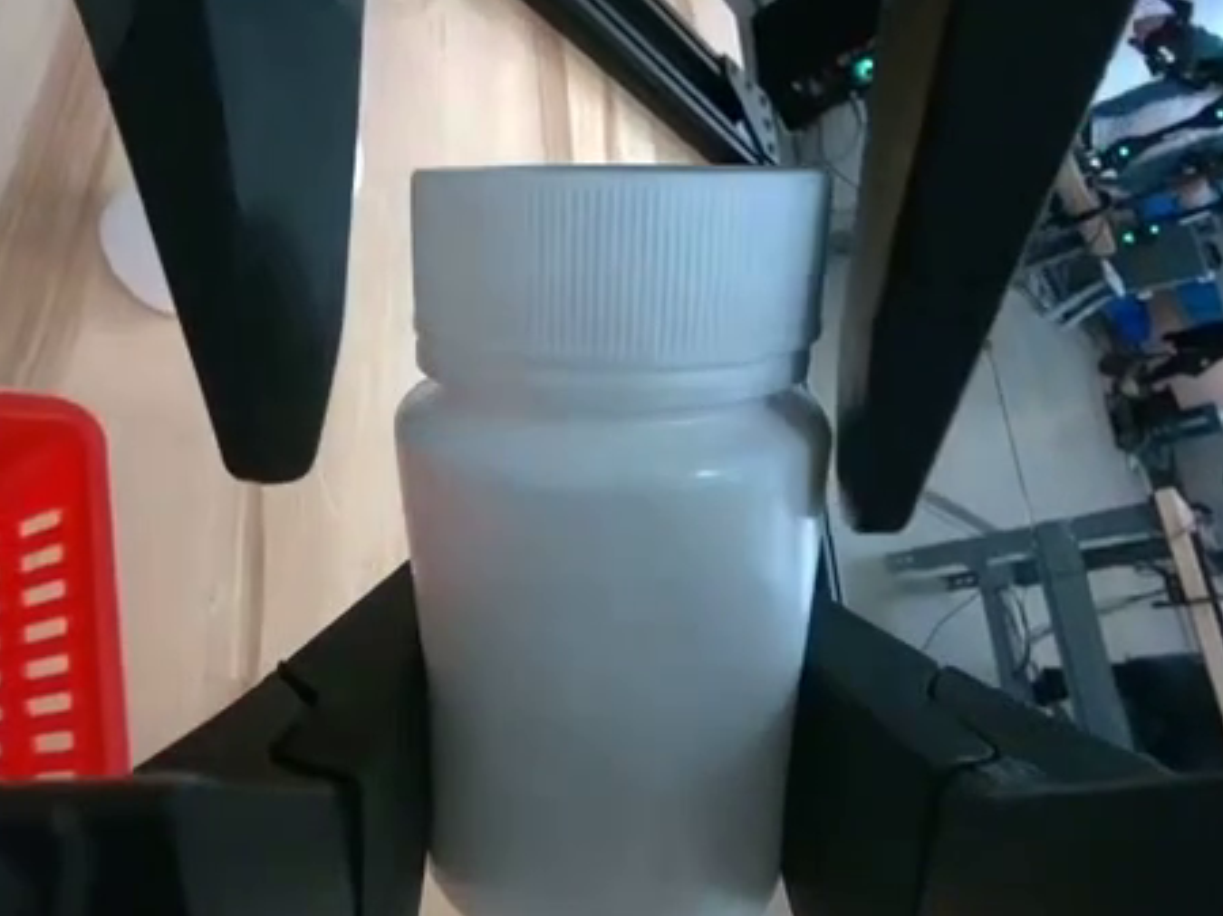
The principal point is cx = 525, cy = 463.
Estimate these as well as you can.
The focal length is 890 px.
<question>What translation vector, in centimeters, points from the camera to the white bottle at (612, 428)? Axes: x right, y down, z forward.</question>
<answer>(0.7, -0.2, 6.8)</answer>
